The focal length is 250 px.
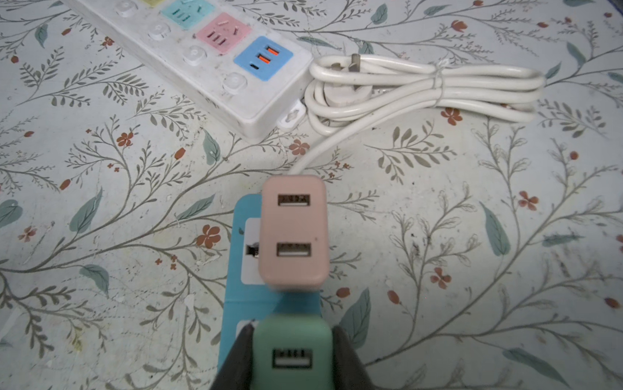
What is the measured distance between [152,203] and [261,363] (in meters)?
0.143

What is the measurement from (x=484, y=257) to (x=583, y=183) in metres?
0.099

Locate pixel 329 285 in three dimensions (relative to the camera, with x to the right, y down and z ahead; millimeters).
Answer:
(10, 54, 156)

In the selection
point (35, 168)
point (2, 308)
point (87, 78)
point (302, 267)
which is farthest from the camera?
point (87, 78)

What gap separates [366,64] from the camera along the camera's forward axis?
0.620ft

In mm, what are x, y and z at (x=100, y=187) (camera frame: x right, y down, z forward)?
(-156, -5, 171)

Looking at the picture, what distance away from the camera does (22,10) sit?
23.6 cm

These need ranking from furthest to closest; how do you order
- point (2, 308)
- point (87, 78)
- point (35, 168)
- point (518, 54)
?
point (518, 54) → point (87, 78) → point (35, 168) → point (2, 308)

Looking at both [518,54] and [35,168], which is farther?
[518,54]

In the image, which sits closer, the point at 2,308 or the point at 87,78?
the point at 2,308

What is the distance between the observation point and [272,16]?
248 millimetres

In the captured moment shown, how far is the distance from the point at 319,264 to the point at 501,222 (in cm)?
15.7

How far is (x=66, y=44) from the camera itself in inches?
8.70

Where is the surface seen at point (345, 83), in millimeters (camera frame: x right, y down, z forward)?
(22, -71, 170)

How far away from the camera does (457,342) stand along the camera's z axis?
0.490ft

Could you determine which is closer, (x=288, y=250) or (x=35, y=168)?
(x=288, y=250)

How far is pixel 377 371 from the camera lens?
141 mm

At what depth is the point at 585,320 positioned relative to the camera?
0.521 feet

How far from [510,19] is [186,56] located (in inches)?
12.02

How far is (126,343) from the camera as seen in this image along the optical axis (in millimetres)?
136

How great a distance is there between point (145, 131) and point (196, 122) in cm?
4.1

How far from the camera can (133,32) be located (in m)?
0.189

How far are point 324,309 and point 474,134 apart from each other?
172mm
